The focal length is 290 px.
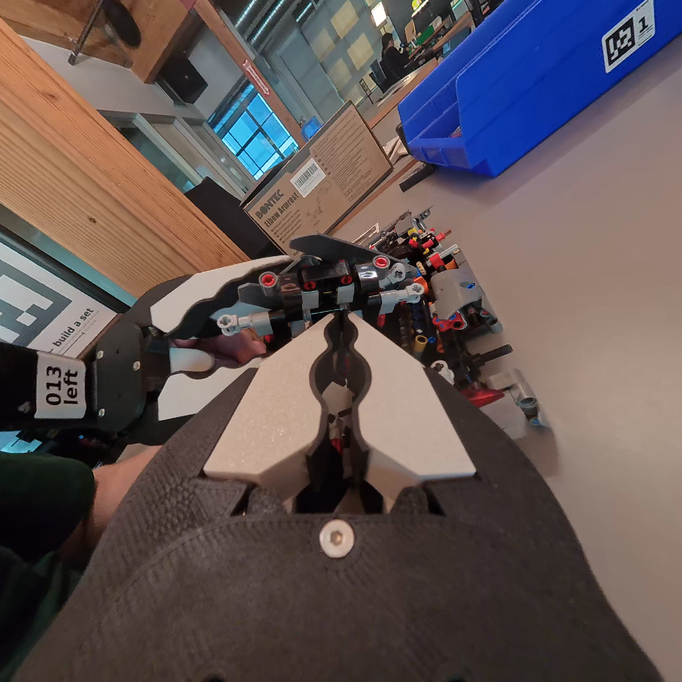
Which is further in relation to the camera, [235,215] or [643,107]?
[235,215]

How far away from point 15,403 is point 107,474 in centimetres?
22.1

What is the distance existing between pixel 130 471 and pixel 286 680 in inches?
14.20

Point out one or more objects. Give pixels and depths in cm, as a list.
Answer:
- cardboard box (324,180): 56.6 cm
- larger lego model (454,295): 16.1 cm

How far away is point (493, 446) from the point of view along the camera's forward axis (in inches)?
2.76

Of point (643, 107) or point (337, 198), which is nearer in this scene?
point (643, 107)

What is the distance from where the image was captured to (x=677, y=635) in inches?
3.15

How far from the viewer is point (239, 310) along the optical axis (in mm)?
172

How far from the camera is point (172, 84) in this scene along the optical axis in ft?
14.703

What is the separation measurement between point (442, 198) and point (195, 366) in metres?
0.350

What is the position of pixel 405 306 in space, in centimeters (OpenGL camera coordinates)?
(4.0, 2.1, -17.6)

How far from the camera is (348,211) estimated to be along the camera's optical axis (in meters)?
0.602

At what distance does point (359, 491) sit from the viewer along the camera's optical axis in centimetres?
17.2

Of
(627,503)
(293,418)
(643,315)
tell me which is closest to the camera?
(293,418)

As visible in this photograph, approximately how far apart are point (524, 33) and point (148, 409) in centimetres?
40.4

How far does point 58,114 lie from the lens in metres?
0.452

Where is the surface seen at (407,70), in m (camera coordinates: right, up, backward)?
(1.059, 4.316, -4.572)

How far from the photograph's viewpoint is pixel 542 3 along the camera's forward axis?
22.6 centimetres
